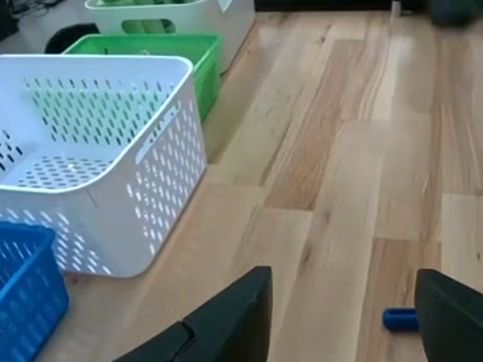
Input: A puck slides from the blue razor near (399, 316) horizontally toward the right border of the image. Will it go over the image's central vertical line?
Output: No
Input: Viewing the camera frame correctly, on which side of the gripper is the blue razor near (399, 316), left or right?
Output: Right
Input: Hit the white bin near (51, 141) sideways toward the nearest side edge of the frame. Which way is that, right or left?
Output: Left
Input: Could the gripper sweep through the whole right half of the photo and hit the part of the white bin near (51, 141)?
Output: No
